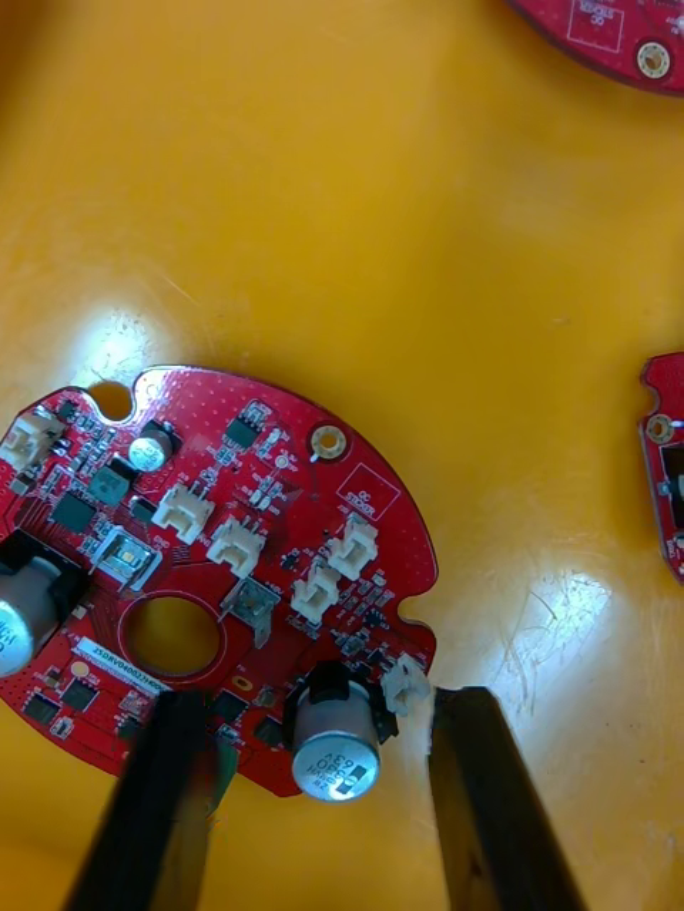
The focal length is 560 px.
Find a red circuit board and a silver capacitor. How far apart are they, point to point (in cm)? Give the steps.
Red circuit board: pixel (305, 501), depth ≈ 10.1 cm
Silver capacitor: pixel (27, 612), depth ≈ 9.1 cm
Difference in the image plane ≈ 4.8 cm
Depth difference = 10.1 − 9.1 = 1.0 cm
Straight-line distance = √(difference in the image plane² + depth difference²) = √(4.8² + 1.0²) = 4.9 cm
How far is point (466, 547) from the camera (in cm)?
12.1
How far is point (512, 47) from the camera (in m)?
0.11
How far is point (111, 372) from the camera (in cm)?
10.7
